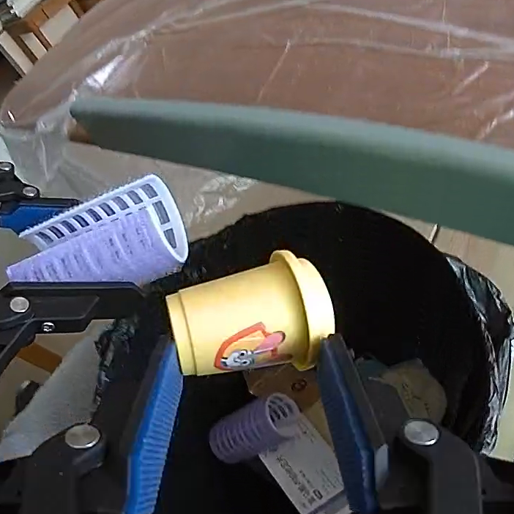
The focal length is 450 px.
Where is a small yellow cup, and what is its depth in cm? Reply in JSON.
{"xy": [271, 313], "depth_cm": 11.9}
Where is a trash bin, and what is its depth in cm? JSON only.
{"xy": [381, 257], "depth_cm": 27.2}
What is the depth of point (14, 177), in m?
0.205
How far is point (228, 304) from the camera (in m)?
0.119
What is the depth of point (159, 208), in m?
0.173
